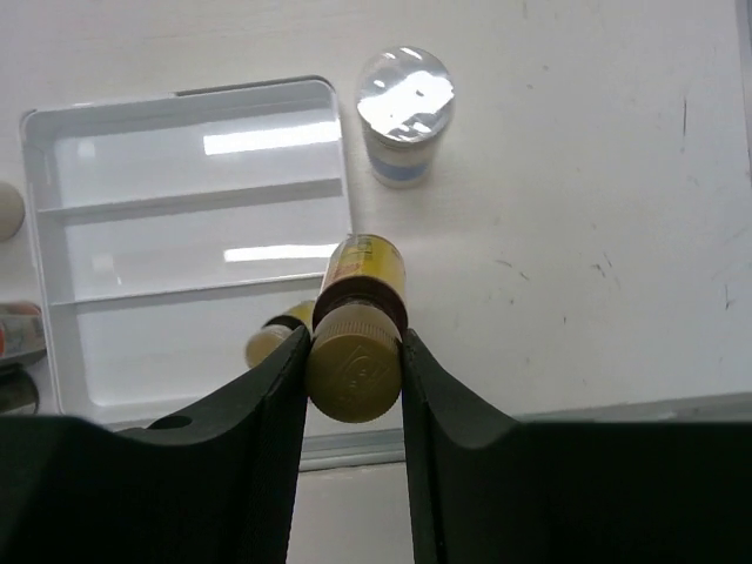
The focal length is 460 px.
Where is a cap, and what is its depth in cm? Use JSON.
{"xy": [354, 373], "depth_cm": 12.9}
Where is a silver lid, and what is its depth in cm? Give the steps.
Pixel: (405, 93)
Edges: (405, 47), (405, 143)
Size in pixels = 143 - 47 = 96 px
Real size ≈ 5.6 cm
Depth = focal length × real size / size in pixels = 460 × 5.6 / 96 = 26.8 cm
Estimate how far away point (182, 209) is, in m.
0.418
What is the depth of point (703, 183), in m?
0.412
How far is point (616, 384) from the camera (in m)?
0.421
